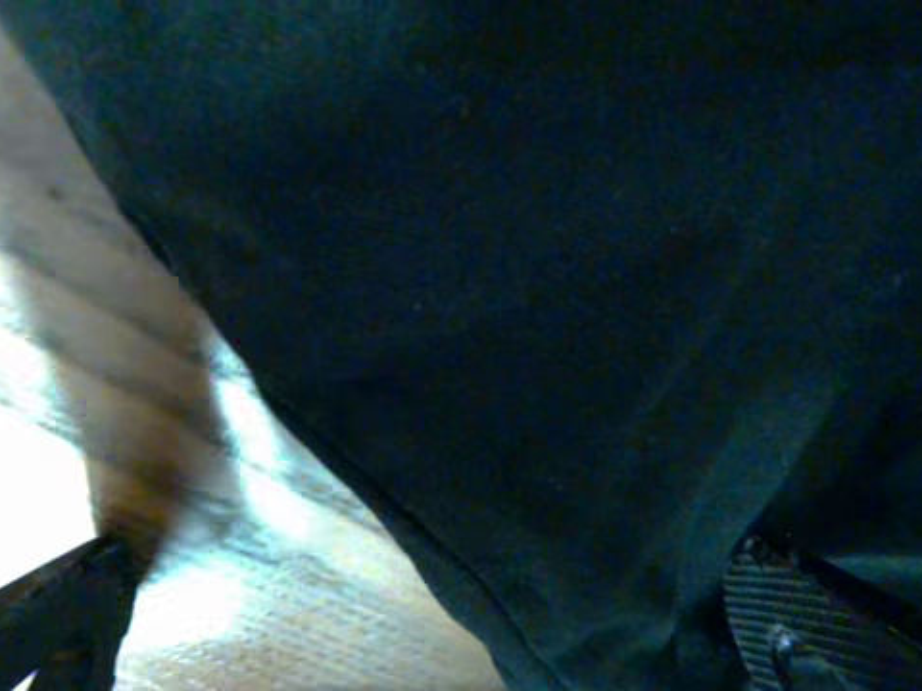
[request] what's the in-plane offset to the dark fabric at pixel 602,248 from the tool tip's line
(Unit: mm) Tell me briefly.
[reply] About 21 mm right and 51 mm up.
